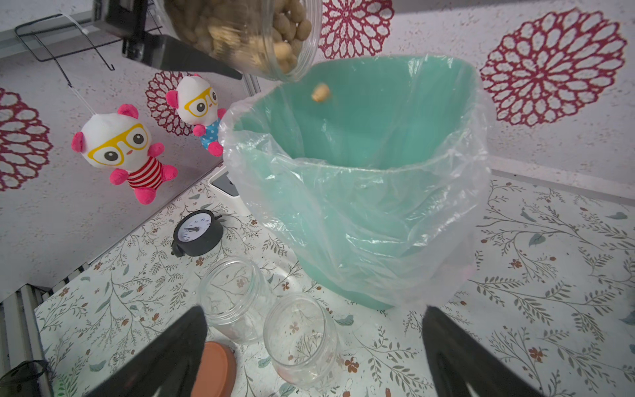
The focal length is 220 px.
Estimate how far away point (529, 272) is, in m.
0.324
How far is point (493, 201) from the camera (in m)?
0.415
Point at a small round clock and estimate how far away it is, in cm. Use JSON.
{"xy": [199, 229], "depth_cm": 46.4}
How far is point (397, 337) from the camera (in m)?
0.300
